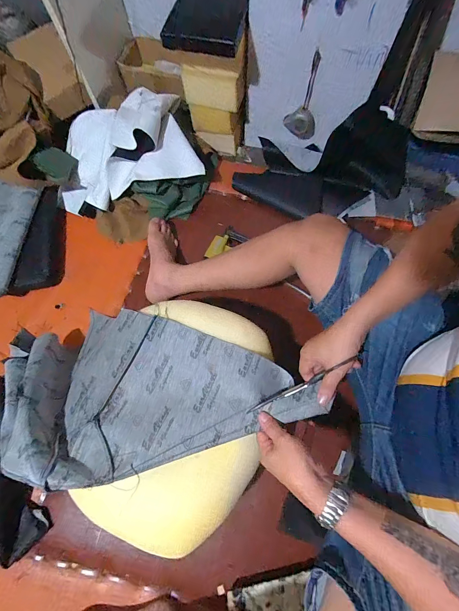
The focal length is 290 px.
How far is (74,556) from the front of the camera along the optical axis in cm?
60.6

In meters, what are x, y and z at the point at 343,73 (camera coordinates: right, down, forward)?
(0.263, -0.537, 0.659)

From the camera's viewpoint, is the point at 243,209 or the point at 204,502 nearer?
the point at 204,502

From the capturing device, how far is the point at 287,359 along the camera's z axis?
2.318 ft

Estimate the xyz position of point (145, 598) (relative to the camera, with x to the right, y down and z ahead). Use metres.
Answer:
(-0.170, 0.595, 0.586)

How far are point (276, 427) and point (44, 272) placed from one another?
28.86 inches

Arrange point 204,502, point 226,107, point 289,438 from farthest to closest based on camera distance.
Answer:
point 226,107 → point 204,502 → point 289,438

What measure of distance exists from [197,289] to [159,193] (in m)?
0.311

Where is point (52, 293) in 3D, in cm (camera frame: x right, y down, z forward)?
(-49.1, -3.3, 79.5)

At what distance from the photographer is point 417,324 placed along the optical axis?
46.7cm

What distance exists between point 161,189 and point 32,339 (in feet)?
1.730

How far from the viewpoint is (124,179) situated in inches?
30.72

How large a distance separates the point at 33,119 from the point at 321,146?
818 mm

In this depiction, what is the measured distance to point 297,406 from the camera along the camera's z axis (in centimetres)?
48.0

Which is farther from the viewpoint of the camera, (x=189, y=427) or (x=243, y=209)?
(x=243, y=209)

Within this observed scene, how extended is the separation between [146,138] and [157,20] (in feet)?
1.344

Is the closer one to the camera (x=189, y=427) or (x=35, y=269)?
(x=189, y=427)

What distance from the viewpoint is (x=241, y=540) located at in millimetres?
625

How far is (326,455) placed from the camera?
2.152ft

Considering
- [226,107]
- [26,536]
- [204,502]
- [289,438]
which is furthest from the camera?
[226,107]

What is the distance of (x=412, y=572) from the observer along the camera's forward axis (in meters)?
0.313

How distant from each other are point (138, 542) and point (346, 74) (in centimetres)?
102.4

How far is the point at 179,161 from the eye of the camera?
77.2 cm
